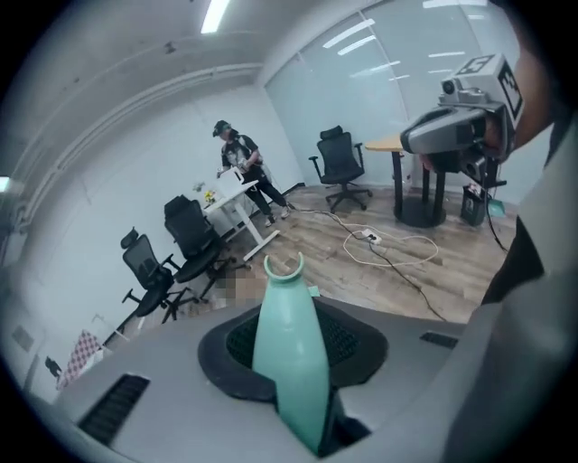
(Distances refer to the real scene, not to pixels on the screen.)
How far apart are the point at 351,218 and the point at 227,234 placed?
220.1 centimetres

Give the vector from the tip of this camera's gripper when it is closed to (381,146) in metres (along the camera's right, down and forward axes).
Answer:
(0.699, -0.704, 0.726)

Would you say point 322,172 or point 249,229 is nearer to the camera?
point 249,229

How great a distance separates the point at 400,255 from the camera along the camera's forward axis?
0.902 meters

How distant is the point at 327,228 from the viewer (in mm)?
1549

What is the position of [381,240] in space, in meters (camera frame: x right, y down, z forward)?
(0.828, 0.079, 1.096)

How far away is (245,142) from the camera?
1.494m

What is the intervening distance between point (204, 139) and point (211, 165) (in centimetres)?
49.7

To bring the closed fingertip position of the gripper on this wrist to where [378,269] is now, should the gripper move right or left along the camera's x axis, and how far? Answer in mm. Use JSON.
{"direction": "right", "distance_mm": 660}

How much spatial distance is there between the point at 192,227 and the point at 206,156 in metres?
1.432

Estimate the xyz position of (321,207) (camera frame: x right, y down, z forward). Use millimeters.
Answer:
(487, -360, 2014)

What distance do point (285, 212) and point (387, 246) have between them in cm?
155.8

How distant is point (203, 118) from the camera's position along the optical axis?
1.759 m

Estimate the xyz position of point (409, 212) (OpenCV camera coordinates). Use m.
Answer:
(1.269, -0.195, 1.167)

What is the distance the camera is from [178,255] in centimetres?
205.6

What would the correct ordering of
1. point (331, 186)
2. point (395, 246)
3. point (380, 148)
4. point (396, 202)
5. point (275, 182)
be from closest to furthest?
1. point (380, 148)
2. point (395, 246)
3. point (396, 202)
4. point (331, 186)
5. point (275, 182)

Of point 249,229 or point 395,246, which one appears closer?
point 395,246

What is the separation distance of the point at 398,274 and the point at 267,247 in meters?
1.400

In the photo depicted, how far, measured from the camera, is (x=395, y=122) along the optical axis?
1.147 metres

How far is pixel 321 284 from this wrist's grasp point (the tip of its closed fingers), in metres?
0.998

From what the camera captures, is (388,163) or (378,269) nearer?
(378,269)

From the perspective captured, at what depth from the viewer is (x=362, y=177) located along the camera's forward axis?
2020 mm

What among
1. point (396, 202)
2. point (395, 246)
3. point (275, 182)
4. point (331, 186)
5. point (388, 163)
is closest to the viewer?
point (395, 246)

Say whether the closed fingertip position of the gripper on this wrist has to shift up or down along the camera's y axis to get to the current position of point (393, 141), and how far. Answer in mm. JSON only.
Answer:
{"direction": "up", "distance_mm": 825}

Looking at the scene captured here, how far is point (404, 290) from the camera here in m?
0.697

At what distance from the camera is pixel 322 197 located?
7.520ft

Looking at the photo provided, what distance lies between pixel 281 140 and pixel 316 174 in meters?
1.079
